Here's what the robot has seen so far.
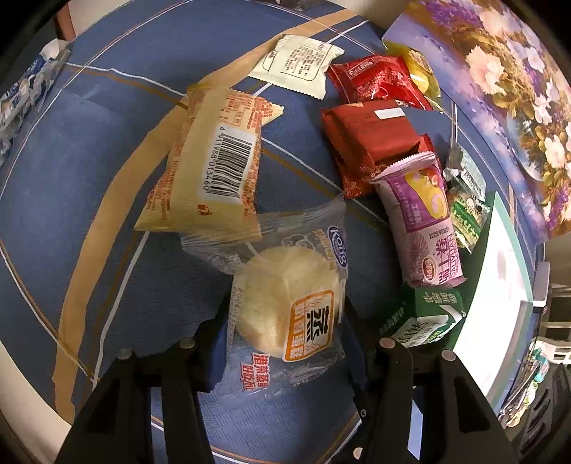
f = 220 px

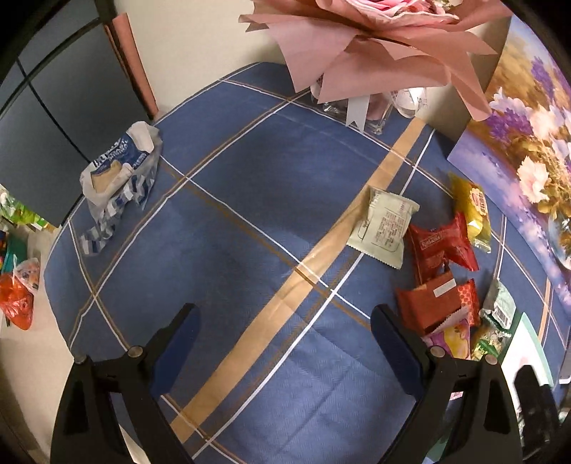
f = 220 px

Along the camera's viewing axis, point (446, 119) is 0.28 meters out.
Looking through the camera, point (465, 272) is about 0.21 meters away.
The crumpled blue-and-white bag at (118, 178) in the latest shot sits 0.24 meters from the camera.
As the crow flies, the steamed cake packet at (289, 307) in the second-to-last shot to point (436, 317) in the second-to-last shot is 0.10 meters.
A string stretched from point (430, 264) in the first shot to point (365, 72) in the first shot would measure 0.16 meters.
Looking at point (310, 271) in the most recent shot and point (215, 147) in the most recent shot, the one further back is point (215, 147) in the most recent shot.
